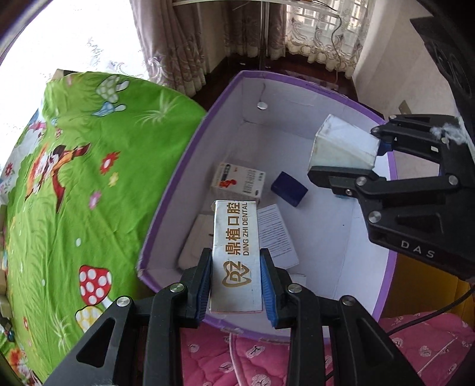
> How far from the dark blue box at (289,188) is the purple storage box at (169,191)? Answer in a sentence.
A string stretched from the purple storage box at (169,191) to the dark blue box at (289,188) would measure 16.8 centimeters.
> The printed leaflet at (275,234) from the Ding Zhi Dental box at (235,255), distance? Answer in a sentence.
The 3D distance between the printed leaflet and the Ding Zhi Dental box at (235,255) comes to 12.2 centimeters.
> Let me know whether the dark blue box at (289,188) exceeds 12 centimeters in width.
no
> From this photo, how wide is the Ding Zhi Dental box at (235,255)? Answer in a sentence.
The physical width of the Ding Zhi Dental box at (235,255) comes out to 2.9 centimeters.
> Which is further off, the Ding Zhi Dental box at (235,255) or the red-and-white medicine carton? Answer in a sentence.
Between the Ding Zhi Dental box at (235,255) and the red-and-white medicine carton, the one lying at greater depth is the red-and-white medicine carton.
> how far away is the purple storage box at (169,191) from the camera in this shot
Answer in a sentence.
Along the camera's viewing axis, the purple storage box at (169,191) is 16.4 centimeters out.
